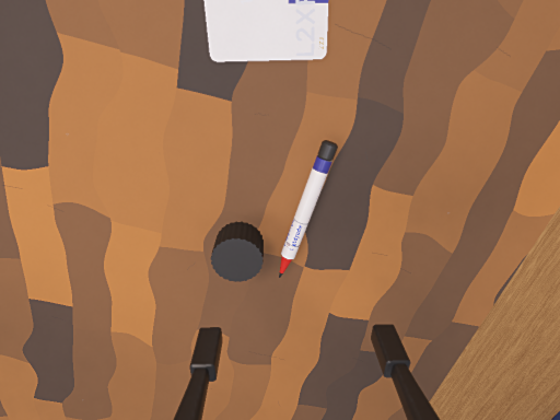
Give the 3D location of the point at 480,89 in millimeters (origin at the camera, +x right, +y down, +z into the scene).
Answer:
(100, -60, 156)

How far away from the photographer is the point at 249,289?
0.205 m

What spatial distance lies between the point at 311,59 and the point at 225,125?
52mm

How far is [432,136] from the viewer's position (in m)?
0.166

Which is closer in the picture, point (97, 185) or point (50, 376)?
point (97, 185)

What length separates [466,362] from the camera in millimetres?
1525

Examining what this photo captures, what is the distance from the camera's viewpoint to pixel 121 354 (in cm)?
22.7

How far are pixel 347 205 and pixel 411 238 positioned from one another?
4.8cm

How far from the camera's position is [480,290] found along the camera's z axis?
212mm

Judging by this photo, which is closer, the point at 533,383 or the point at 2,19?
the point at 2,19

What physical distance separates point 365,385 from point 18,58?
0.988 ft

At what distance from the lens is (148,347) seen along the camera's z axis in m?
0.225

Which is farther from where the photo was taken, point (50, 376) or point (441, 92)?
point (50, 376)

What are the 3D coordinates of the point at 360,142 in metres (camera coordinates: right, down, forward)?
(0.042, -0.036, 0.166)

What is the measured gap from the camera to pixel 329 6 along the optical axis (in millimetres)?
139

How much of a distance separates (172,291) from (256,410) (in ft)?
0.446

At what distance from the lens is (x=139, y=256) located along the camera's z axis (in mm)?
192
